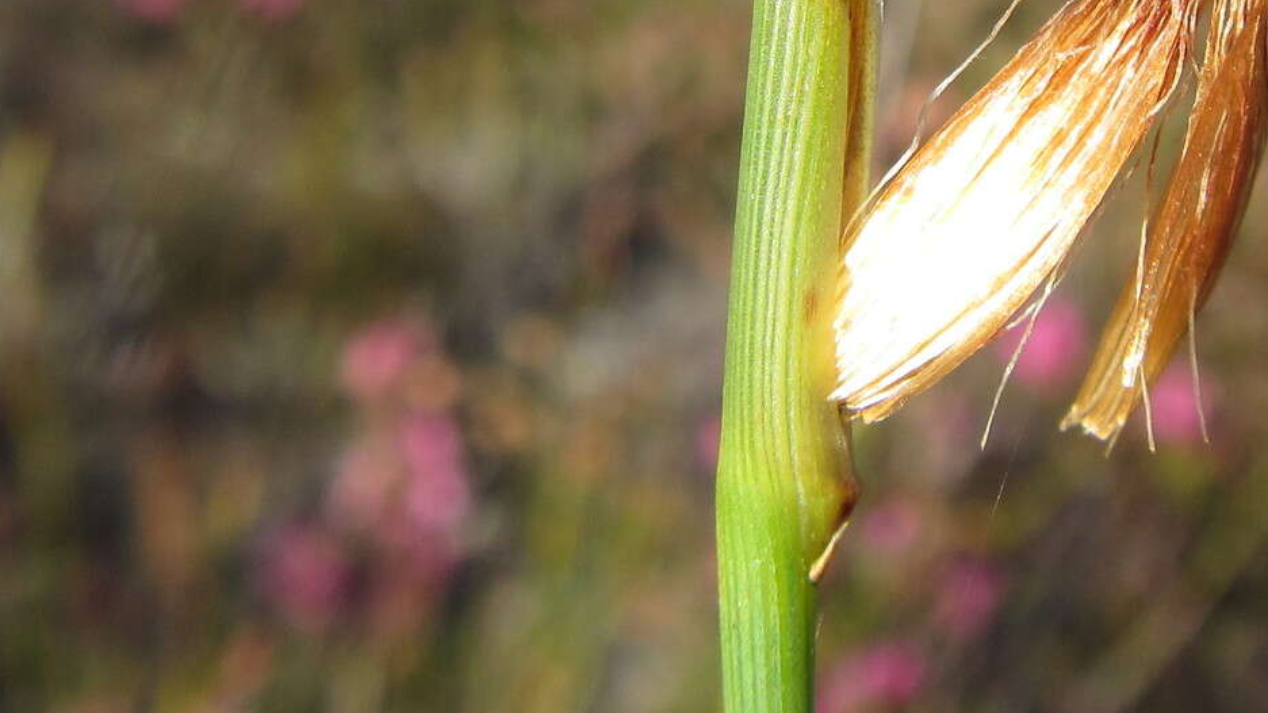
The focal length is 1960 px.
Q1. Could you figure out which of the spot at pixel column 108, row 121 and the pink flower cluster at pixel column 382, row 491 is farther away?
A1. The spot at pixel column 108, row 121

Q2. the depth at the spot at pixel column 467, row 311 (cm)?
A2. 45 centimeters

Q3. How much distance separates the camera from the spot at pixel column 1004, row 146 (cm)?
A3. 12 centimeters

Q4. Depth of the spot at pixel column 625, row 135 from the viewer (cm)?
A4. 46 centimeters

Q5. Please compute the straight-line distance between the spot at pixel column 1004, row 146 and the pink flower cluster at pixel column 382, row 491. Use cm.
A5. 30 centimeters

